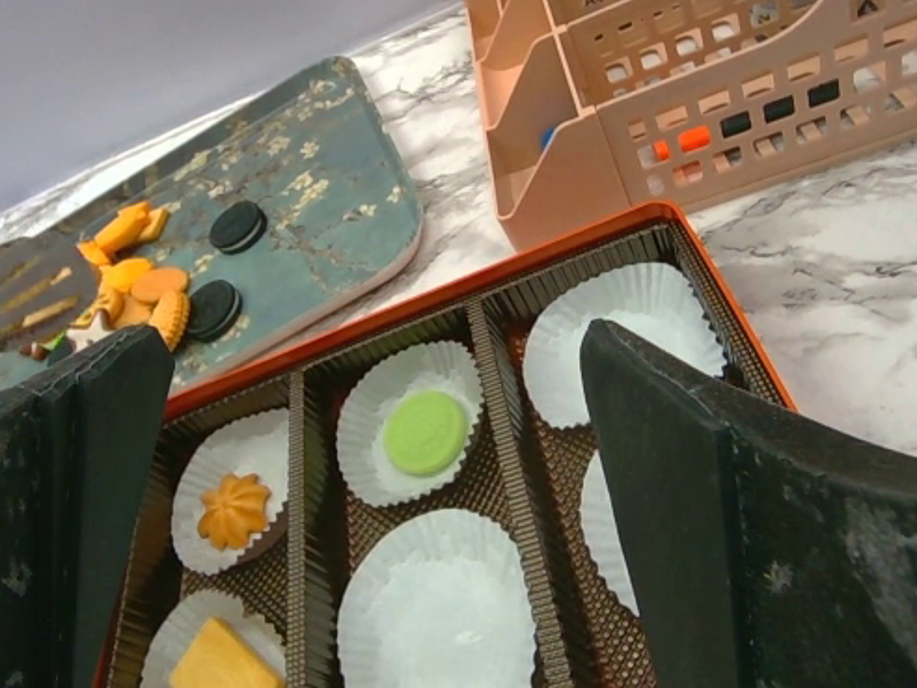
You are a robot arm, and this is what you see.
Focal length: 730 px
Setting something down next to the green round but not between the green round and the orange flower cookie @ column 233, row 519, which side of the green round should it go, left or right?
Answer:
right
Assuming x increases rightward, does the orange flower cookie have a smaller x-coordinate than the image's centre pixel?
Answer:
yes
